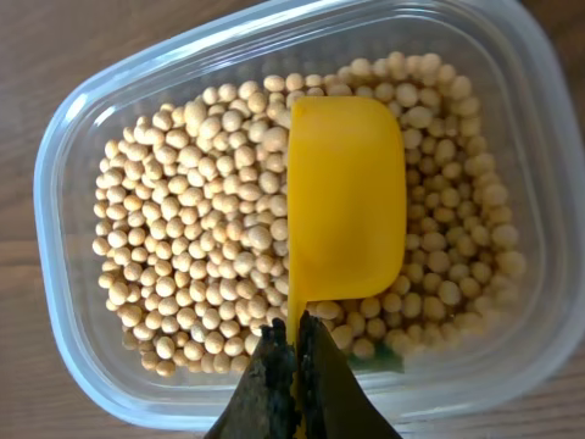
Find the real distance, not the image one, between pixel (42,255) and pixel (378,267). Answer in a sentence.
distance from pixel (42,255) to pixel (378,267) is roughly 113 mm
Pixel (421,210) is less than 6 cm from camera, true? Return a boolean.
False
